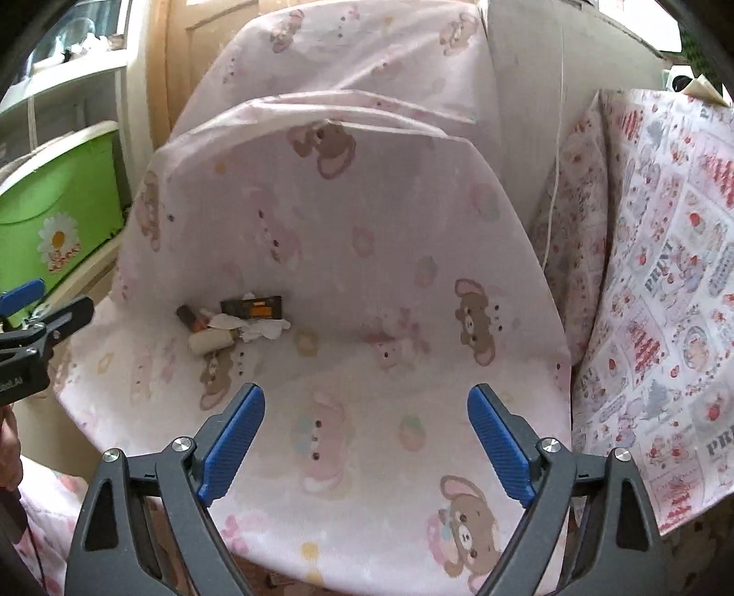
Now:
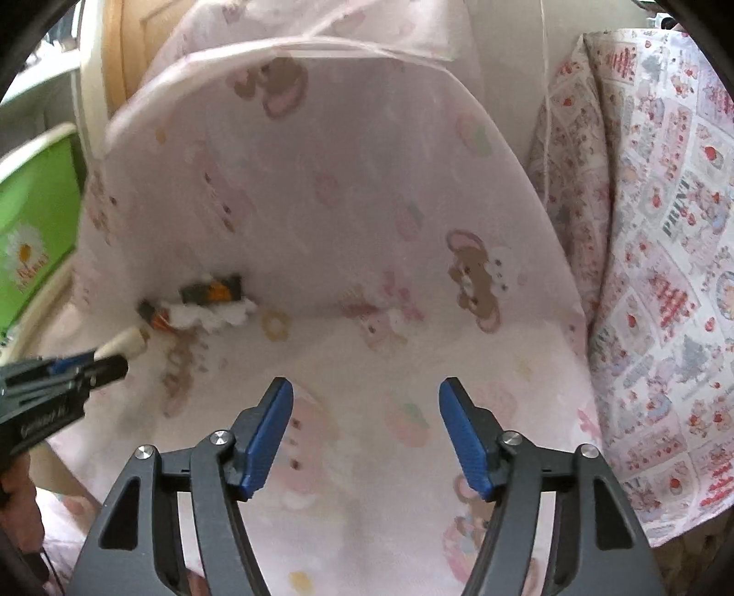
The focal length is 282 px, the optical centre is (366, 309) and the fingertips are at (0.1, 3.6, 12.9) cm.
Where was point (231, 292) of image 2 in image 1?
[272, 311]
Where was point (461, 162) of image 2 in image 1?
[472, 224]
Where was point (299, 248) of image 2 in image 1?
[334, 283]
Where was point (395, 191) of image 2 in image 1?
[416, 245]
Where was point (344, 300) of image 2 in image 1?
[366, 328]
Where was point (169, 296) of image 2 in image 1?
[210, 305]
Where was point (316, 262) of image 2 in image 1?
[346, 296]
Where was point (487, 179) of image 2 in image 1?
[492, 239]
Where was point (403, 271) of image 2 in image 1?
[417, 309]
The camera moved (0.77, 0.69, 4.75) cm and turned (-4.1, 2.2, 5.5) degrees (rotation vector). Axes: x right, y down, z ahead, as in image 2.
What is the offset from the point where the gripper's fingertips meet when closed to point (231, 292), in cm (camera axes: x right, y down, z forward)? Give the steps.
Match in image 1: (272, 311)
Lens distortion: too large to triangulate
Depth by eye: about 20.1 cm
Right of the camera: about -10.5 cm
Down from the camera: about -1.3 cm
From the fingertips = (right, down, depth) - fingertips = (-10.5, -1.3, 20.1) - (0.1, 3.6, 12.9) = (-10.6, -4.9, 7.2) cm
Would the fingertips close on that exact spot? no
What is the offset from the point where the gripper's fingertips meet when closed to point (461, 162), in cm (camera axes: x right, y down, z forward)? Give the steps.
Match in image 1: (472, 224)
Lens distortion: too large to triangulate
Depth by eye: about 17.2 cm
Right of the camera: about 6.7 cm
Down from the camera: about -10.3 cm
From the fingertips = (right, down, depth) - fingertips = (6.7, -10.3, 17.2) - (0.1, 3.6, 12.9) = (6.6, -13.9, 4.3) cm
Would the fingertips close on that exact spot? no
